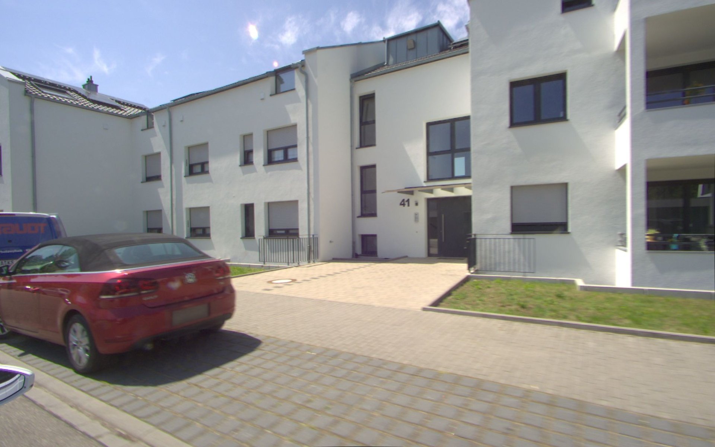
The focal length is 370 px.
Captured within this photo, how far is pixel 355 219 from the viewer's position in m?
15.7

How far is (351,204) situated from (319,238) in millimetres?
2521

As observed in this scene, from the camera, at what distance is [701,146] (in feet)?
24.1

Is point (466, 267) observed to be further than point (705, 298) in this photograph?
Yes

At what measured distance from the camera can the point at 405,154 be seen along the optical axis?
14457mm

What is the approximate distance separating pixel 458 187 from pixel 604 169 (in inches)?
155

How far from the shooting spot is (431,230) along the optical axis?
15.7 meters

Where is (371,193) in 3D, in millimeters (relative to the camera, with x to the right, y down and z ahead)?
(577, -1516, 15549)

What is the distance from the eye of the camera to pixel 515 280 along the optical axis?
350 inches

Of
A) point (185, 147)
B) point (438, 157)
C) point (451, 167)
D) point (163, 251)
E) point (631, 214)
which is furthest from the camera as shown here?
point (185, 147)

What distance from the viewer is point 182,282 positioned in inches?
163

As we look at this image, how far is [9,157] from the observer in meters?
16.1

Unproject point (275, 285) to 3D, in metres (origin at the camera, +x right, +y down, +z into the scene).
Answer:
(-2.00, 1.28, 8.87)

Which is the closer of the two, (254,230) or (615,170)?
(615,170)

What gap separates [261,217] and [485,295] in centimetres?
1042

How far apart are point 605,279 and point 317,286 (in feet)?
24.0

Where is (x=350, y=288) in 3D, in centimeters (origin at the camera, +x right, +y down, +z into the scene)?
(-17, 126, 818)

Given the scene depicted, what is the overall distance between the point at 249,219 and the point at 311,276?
6.91m

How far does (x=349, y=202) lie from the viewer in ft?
50.3

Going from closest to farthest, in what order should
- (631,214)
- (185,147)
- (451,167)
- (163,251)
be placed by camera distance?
(163,251)
(631,214)
(451,167)
(185,147)

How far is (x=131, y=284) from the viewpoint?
3762 mm

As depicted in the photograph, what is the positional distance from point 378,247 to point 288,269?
4.52 m
